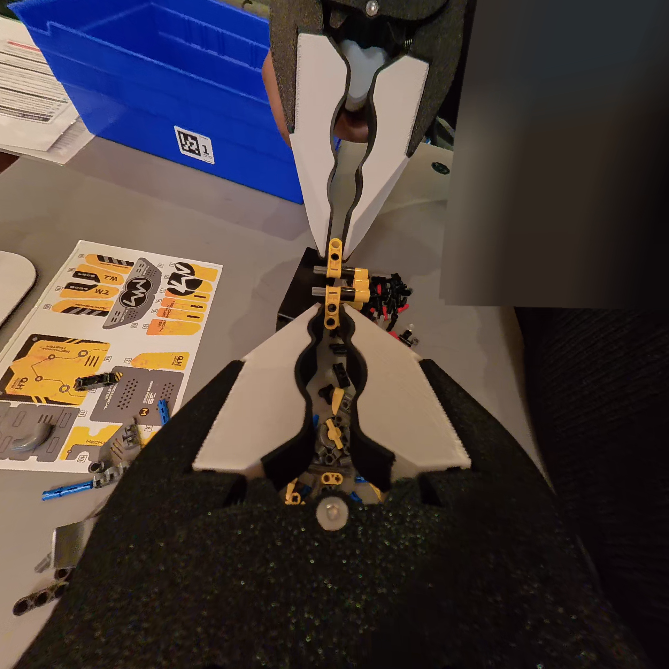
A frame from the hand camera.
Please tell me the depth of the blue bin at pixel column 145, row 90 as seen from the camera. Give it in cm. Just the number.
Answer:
27.8
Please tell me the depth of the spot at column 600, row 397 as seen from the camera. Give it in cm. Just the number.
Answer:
20.7
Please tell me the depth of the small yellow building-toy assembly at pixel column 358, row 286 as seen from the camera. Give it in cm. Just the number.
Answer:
15.2
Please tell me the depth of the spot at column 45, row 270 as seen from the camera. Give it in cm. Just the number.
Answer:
24.2
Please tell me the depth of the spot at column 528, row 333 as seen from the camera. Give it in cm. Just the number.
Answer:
32.1
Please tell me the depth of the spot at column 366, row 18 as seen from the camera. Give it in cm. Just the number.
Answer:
13.1
